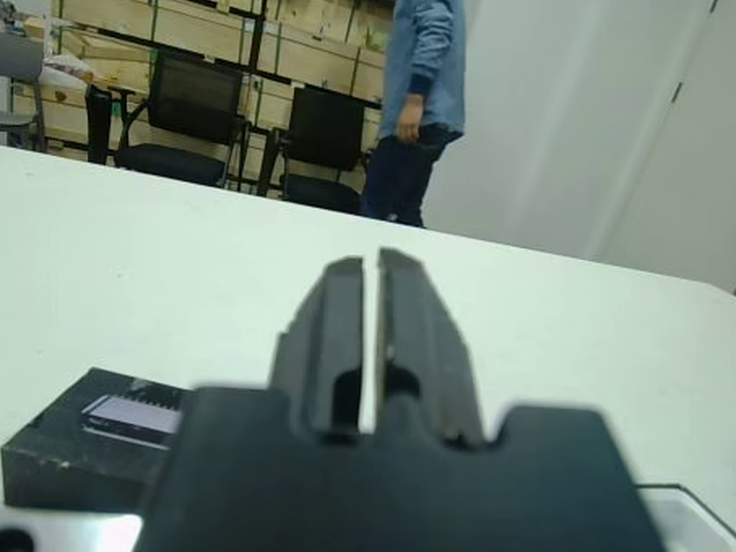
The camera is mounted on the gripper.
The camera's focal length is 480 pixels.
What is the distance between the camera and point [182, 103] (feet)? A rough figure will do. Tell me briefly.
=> Approximately 9 ft.
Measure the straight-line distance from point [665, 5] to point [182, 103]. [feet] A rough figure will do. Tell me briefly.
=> roughly 8 ft
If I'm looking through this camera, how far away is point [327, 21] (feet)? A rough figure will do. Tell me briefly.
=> About 10 ft from the camera.
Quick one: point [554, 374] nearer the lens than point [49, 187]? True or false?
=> true
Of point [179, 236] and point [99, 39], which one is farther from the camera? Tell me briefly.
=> Point [99, 39], I'd say.
